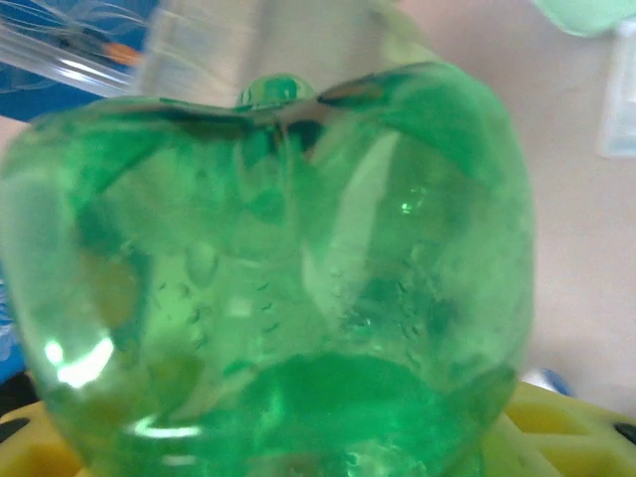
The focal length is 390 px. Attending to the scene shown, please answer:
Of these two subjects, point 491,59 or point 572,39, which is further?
point 491,59

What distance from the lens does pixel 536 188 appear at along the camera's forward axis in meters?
0.34

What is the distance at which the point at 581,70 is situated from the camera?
13.01 inches

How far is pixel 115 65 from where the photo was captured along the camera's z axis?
753mm

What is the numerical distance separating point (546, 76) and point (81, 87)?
786mm

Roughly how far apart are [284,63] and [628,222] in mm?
341

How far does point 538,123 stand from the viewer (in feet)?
1.16

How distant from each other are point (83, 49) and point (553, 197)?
2.625 feet

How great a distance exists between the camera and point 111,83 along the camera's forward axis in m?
0.77

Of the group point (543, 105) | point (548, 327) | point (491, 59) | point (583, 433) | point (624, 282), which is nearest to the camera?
point (583, 433)

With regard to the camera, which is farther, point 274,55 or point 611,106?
point 274,55

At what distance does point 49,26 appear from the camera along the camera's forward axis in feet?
2.16

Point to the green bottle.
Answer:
(289, 288)

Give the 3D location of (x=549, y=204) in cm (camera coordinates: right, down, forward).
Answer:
(20.1, -3.0, 33.4)

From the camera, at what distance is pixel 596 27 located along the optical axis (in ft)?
1.01

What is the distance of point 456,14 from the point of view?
1.465 ft

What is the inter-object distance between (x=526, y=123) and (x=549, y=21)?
0.318ft

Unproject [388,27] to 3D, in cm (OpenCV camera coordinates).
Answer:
(4.7, -13.8, 25.4)
